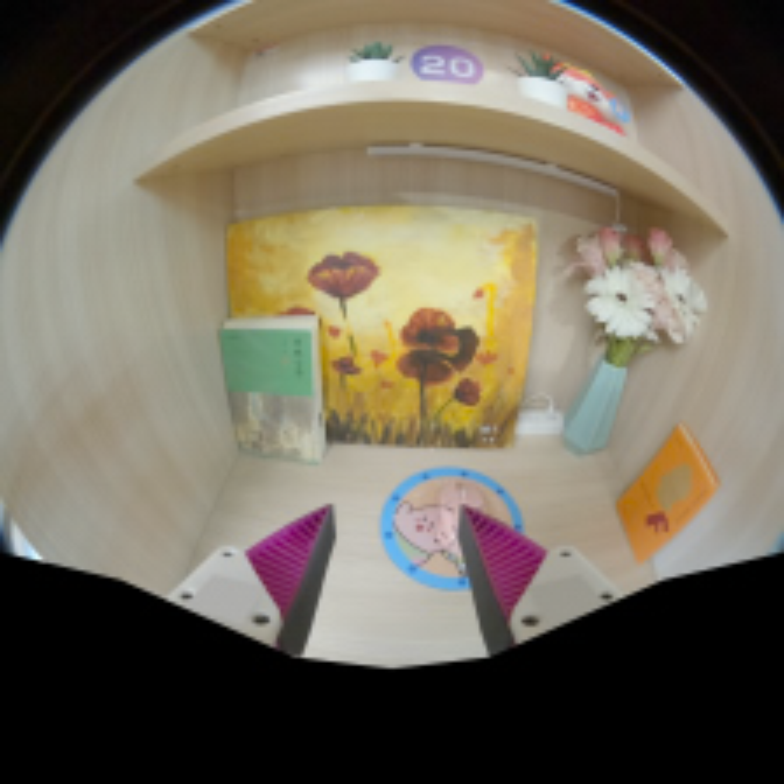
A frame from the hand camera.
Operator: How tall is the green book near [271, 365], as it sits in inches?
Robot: 9.2 inches.
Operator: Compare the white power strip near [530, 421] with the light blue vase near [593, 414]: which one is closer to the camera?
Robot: The light blue vase.
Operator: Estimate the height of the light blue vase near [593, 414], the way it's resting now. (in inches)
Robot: 7.4 inches.
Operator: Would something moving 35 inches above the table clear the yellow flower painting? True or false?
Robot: True.
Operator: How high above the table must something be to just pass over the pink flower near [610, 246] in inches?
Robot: 16.0 inches.
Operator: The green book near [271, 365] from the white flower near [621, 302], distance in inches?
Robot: 20.8 inches.
